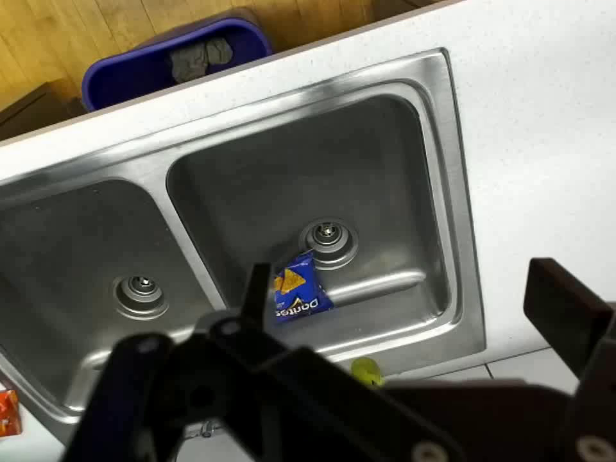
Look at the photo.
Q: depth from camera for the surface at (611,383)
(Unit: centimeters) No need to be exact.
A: 9
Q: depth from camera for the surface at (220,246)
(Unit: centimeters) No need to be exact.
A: 81
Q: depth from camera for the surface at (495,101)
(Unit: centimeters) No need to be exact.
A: 59
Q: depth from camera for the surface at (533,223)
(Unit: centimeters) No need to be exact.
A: 69
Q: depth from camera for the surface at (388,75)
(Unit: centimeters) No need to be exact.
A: 55
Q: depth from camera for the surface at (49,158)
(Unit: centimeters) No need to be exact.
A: 57
